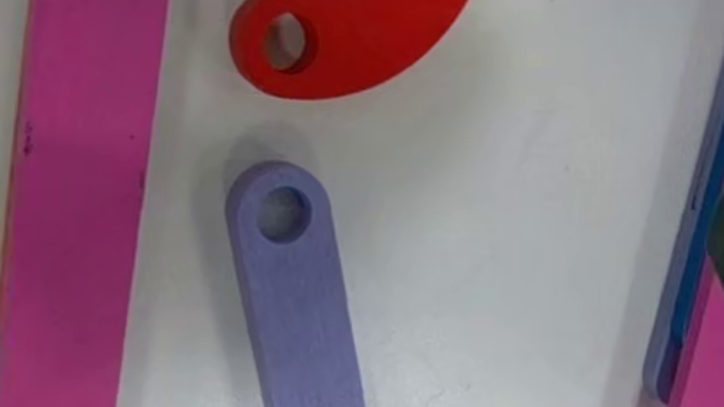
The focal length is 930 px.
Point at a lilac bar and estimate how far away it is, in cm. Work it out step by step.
Pixel: (289, 272)
Opposite edges: (261, 385), (357, 368)
Size in pixels = √((357 − 261)² + (385 − 368)²) = 97 px
Physical size ≈ 1.8 cm
Depth = focal length × physical size ÷ size in pixels = 930 × 1.8 ÷ 97 = 17.3 cm
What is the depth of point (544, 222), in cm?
19.1
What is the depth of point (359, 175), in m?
0.172
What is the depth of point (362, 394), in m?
0.175
